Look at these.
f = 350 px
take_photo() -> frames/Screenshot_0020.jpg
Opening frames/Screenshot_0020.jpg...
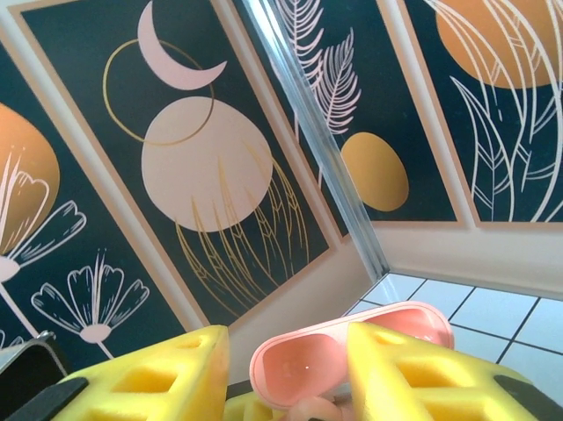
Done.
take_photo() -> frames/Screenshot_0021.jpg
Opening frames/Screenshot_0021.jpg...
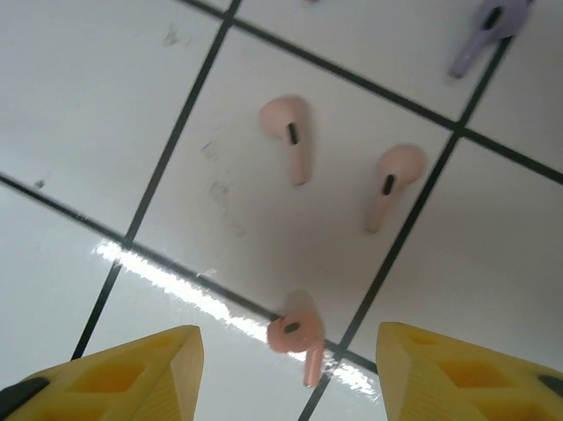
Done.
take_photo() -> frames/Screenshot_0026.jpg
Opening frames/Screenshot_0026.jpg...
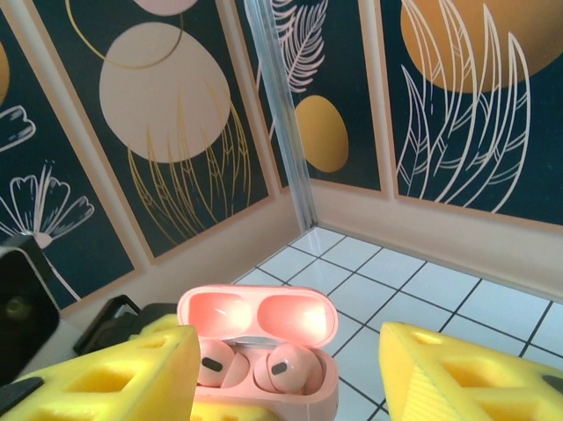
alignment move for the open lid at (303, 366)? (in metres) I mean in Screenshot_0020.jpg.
right by 0.005 / down by 0.018
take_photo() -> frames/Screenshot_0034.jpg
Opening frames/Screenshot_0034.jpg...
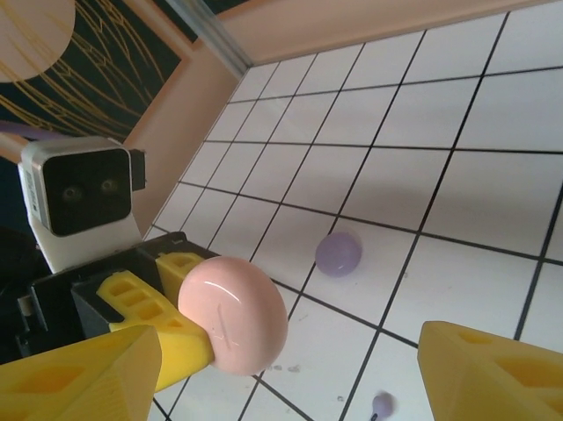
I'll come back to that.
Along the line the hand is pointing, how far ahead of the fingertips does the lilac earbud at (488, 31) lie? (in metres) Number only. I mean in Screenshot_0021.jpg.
0.067
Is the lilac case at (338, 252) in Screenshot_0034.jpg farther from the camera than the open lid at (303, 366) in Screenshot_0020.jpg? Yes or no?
Yes.
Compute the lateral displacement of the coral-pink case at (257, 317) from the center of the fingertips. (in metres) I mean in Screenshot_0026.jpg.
left by 0.011
